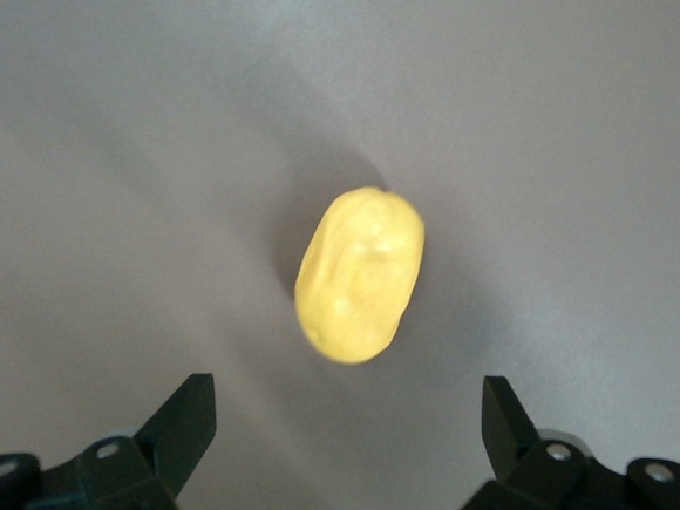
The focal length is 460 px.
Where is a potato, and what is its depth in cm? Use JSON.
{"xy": [362, 258], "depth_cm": 18.6}
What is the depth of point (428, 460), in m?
0.288
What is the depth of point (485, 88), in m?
0.241
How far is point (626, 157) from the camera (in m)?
0.250
